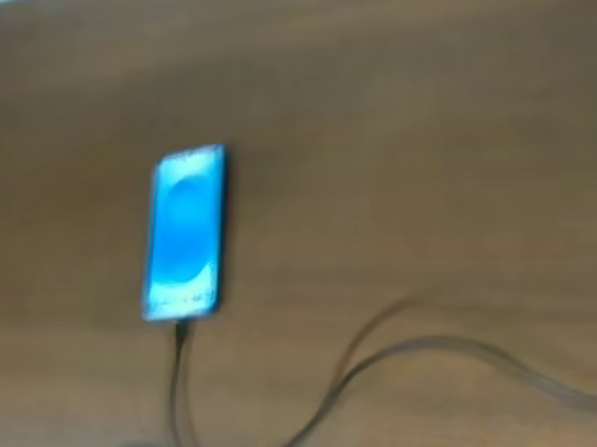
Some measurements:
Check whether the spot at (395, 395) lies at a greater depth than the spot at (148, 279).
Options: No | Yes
No
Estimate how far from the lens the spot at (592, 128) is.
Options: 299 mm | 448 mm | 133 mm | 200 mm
448 mm
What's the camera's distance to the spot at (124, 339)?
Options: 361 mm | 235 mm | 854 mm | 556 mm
556 mm
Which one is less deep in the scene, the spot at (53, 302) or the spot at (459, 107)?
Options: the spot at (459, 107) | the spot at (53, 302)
the spot at (459, 107)
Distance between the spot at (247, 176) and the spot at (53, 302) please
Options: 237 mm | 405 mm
237 mm
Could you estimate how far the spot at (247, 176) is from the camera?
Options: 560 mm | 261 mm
560 mm
